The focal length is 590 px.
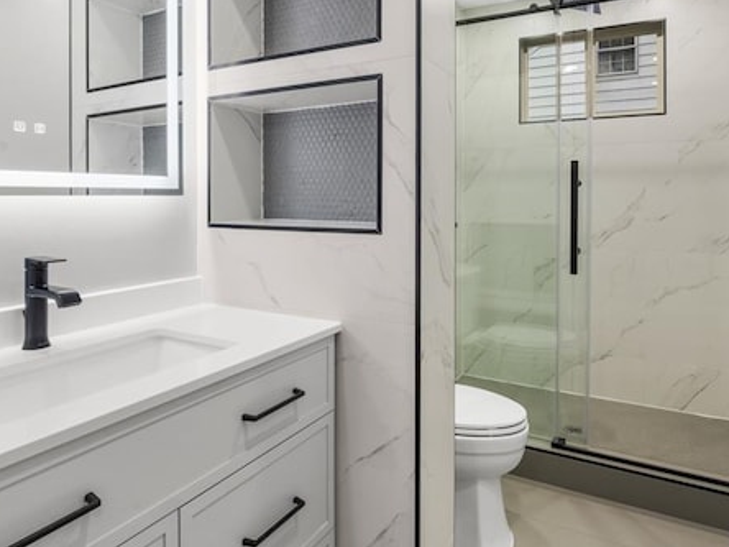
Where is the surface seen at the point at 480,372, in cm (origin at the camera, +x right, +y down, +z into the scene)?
(60, 51, 302)

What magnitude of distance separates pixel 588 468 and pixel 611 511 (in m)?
0.18

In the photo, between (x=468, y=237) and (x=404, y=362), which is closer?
(x=404, y=362)

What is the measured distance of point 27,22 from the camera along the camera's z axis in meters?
1.36

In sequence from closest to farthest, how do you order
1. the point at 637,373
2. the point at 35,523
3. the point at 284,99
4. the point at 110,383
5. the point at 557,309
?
the point at 35,523 → the point at 110,383 → the point at 284,99 → the point at 557,309 → the point at 637,373

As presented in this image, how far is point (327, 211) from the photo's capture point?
188 centimetres

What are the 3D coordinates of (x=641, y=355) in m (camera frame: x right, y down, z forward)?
(1.55, 0.46, 3.29)

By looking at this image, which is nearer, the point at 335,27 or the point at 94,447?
the point at 94,447

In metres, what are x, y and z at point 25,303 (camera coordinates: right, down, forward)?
(-0.77, 0.07, 1.34)

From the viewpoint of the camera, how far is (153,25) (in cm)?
170

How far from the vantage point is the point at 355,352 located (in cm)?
157

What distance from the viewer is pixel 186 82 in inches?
70.0

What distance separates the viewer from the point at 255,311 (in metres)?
1.72

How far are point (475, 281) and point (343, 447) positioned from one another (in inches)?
64.8

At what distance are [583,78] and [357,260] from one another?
5.78 feet

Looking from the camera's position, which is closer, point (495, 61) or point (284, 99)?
point (284, 99)

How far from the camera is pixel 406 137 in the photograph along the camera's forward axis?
4.78 feet

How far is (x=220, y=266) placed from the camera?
1797mm

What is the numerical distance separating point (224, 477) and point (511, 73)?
2.41 m

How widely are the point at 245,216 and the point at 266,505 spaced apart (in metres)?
0.95

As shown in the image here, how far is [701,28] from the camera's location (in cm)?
301

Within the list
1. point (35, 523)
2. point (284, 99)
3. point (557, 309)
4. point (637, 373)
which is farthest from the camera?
point (637, 373)

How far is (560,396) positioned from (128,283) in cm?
197
